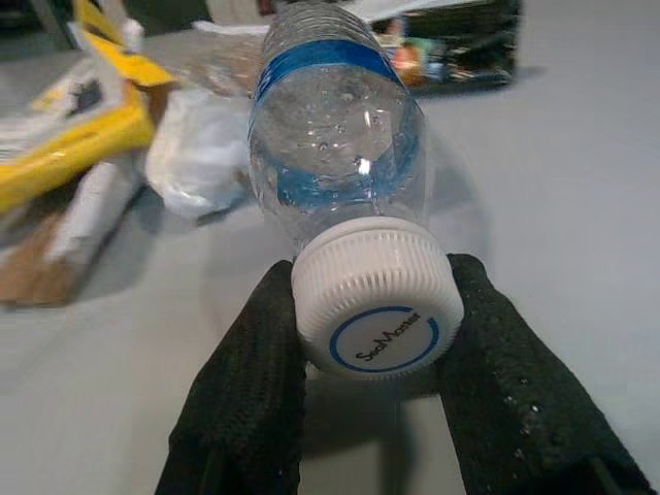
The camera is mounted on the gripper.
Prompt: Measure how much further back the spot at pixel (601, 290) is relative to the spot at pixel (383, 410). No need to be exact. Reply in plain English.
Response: That's about 2 centimeters.

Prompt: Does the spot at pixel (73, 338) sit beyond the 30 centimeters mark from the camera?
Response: No.

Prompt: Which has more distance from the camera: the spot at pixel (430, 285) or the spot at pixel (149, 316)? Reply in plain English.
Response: My answer is the spot at pixel (149, 316).

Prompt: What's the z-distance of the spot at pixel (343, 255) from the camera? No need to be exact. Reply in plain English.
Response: That's 7 centimeters.

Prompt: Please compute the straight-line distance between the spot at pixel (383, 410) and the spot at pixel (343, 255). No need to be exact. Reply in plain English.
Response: 4 centimeters

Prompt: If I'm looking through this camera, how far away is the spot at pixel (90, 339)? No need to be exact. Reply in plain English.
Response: 13 centimeters.

